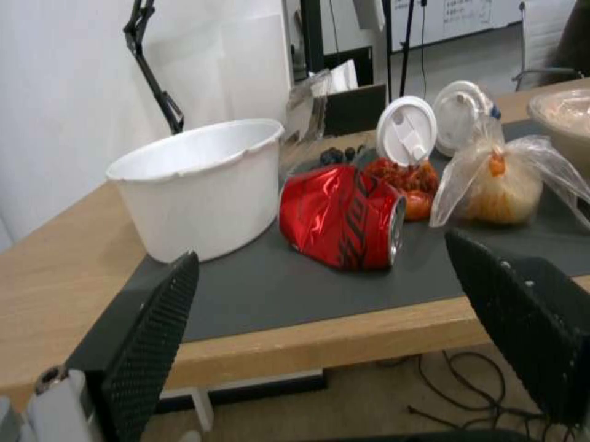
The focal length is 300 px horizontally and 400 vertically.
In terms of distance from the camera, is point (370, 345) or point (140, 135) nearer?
point (370, 345)

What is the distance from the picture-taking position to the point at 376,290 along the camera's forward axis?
26.4 centimetres

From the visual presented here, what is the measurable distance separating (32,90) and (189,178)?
0.801 m

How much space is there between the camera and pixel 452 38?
2.323 metres

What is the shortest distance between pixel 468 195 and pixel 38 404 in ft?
1.056

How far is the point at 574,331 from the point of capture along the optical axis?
0.065 meters

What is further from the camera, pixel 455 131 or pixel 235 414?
pixel 235 414

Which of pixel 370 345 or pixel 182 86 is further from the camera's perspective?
pixel 182 86

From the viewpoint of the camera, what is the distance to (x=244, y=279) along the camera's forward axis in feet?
1.044

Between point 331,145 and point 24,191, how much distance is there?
2.964 feet

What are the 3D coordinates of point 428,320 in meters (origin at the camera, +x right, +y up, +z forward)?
(0.104, -0.055, 0.231)

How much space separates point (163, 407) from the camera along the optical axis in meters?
1.123

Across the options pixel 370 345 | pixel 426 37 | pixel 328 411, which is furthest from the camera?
pixel 426 37

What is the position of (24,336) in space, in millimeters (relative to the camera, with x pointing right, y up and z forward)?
(-286, -88, 314)

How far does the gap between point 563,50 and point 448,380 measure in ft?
4.700

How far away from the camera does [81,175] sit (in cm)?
86.4

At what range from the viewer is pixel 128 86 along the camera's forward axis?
2.570 feet

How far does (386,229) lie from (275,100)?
570mm

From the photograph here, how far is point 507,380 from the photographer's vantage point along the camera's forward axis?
1.001m

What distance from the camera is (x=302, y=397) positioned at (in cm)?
108.4

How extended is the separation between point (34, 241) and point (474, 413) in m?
1.193

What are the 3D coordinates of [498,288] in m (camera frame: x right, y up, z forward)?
(0.061, -0.014, 0.087)

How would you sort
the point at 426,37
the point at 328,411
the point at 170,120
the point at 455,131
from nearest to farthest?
the point at 455,131
the point at 170,120
the point at 328,411
the point at 426,37
